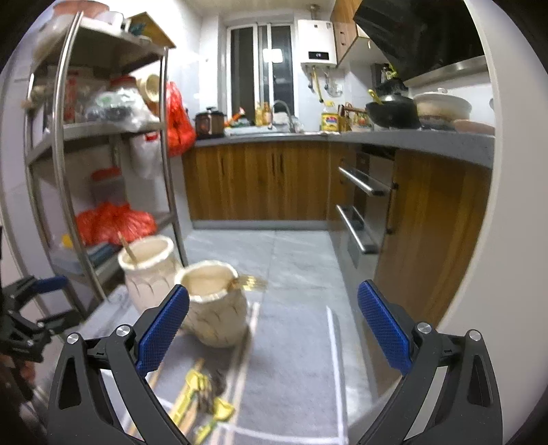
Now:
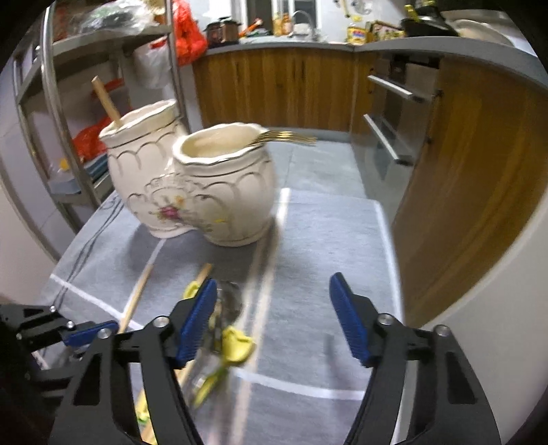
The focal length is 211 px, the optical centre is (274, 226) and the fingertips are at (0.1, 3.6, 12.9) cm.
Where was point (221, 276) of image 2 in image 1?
[210, 367]
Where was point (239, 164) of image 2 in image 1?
[222, 301]
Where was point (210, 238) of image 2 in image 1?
[202, 341]
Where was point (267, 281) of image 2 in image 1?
[242, 371]
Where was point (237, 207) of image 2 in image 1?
[221, 326]
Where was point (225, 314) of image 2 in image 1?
[214, 390]
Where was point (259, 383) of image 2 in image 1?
[238, 432]
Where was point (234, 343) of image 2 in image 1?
[221, 408]
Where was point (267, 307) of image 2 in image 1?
[243, 387]
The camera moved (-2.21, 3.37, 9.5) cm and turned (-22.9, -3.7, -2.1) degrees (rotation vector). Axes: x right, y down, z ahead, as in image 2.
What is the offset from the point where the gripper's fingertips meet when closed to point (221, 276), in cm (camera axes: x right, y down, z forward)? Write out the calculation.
In image 1: (210, 367)
Lens distortion: too large to triangulate
Estimated depth ≈ 18.2 cm
Right of the camera ≈ -4.8 cm
Down from the camera ≈ 4.5 cm
From the fingertips = (right, down, depth) - fingertips = (-4.8, 4.5, 18.2) - (0.1, 3.6, 12.9) = (-4.9, 0.9, 5.3) cm
Would the fingertips close on that exact spot? no
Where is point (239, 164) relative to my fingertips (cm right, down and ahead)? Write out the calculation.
In image 1: (222, 301)
Lens distortion: too large to triangulate
Estimated depth ≈ 14.4 cm
Right of the camera ≈ -2.5 cm
Down from the camera ≈ -4.4 cm
From the fingertips = (right, down, depth) - fingertips = (-2.5, -4.4, 14.4) - (0.1, 3.6, 12.9) = (-2.6, -8.0, 1.5) cm
Would the fingertips close on that exact spot? no
